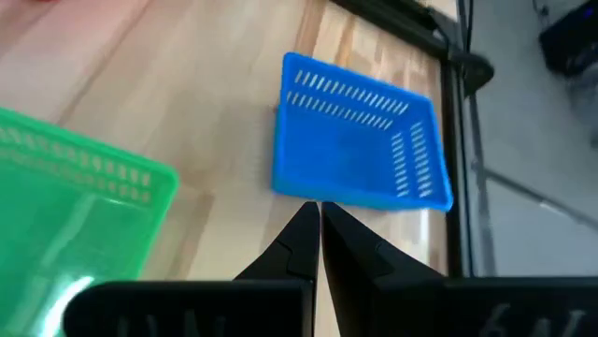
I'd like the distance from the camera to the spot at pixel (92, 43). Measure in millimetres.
roughly 253 mm
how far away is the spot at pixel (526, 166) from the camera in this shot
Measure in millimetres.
roughly 1927 mm
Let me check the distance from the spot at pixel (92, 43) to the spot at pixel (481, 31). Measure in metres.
roughly 2.950 m
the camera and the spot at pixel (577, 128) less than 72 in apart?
no
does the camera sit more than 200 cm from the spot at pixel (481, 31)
yes
